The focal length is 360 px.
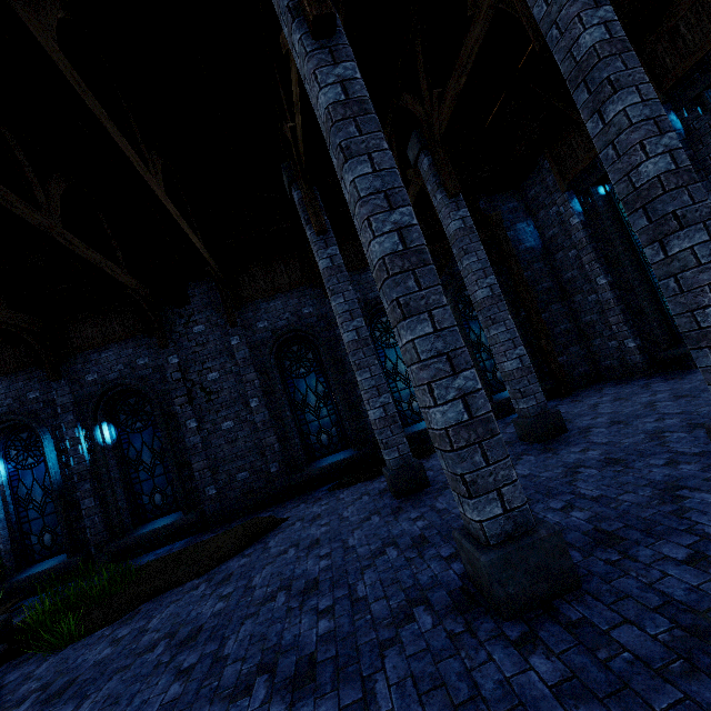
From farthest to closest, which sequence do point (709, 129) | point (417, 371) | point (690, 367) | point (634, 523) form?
point (690, 367) → point (709, 129) → point (634, 523) → point (417, 371)

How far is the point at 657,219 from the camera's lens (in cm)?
377

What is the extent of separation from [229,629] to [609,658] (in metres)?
3.84

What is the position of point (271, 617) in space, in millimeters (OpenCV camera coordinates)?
(-965, 3010, 4090)

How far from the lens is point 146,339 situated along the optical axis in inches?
412

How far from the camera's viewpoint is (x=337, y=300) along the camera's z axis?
23.9 ft

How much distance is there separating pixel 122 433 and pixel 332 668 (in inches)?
392

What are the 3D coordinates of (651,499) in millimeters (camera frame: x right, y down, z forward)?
(3146, 1529, 3777)

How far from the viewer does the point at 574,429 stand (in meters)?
7.25

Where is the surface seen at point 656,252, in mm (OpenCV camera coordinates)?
(3289, -1125, 3891)

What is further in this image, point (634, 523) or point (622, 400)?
point (622, 400)

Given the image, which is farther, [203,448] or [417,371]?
[203,448]

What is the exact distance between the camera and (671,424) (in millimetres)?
5664

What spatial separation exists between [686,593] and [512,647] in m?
1.25

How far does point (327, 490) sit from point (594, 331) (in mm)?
9487

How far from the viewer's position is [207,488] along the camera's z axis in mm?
9906

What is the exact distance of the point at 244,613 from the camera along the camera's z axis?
4.39 m

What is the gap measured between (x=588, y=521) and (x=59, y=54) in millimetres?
7898

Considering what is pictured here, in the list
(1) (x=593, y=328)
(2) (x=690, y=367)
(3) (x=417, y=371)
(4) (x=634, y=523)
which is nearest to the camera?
(3) (x=417, y=371)

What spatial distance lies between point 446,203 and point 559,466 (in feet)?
18.7

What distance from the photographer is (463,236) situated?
7.76 m

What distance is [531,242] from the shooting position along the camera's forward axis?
39.5ft

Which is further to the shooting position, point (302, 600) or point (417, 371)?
point (302, 600)
